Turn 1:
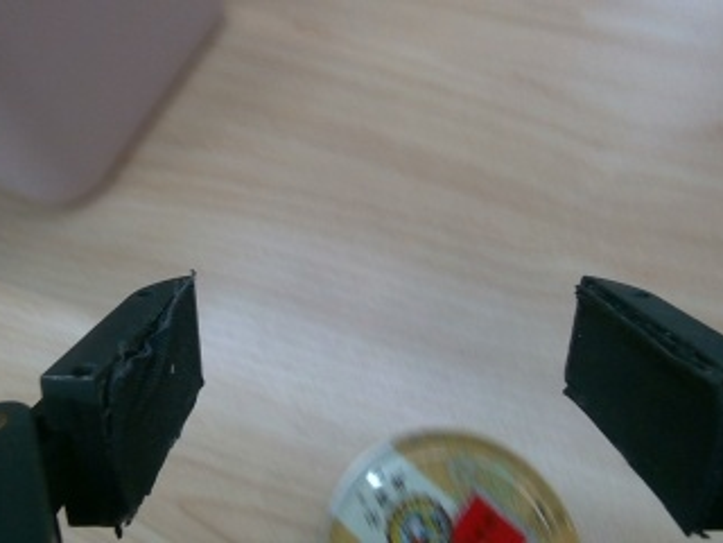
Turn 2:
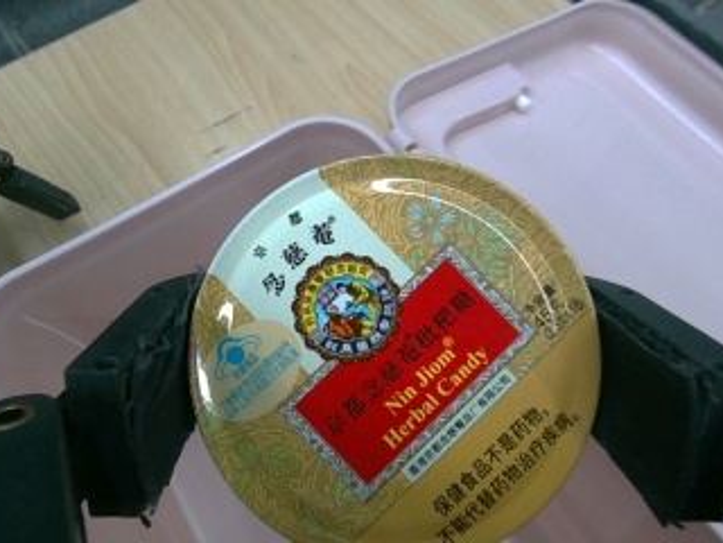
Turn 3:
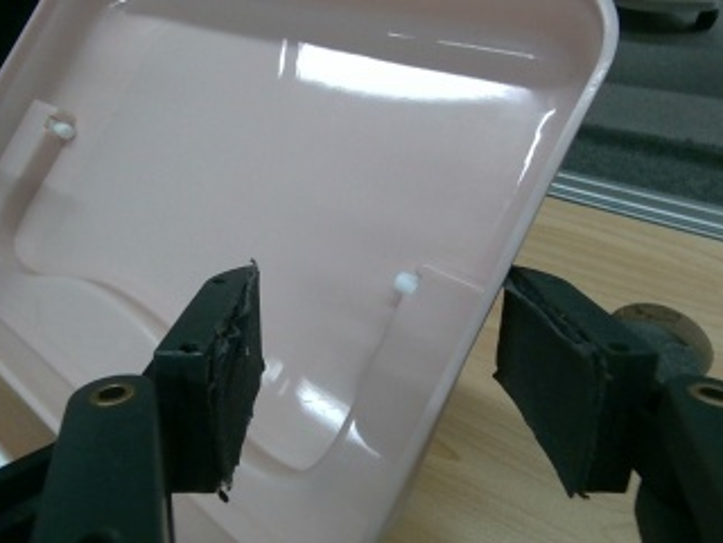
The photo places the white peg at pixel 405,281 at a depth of 0.14 m.
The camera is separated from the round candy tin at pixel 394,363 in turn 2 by 0.08 m.
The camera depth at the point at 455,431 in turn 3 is 0.24 m.
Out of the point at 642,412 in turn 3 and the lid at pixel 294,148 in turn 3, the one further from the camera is the lid at pixel 294,148 in turn 3.
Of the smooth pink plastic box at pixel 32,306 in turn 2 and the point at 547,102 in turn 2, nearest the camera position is the smooth pink plastic box at pixel 32,306 in turn 2.
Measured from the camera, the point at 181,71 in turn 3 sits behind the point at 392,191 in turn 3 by 0.04 m.
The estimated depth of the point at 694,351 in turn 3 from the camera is 0.26 m.
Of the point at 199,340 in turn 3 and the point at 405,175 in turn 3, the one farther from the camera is the point at 405,175 in turn 3.
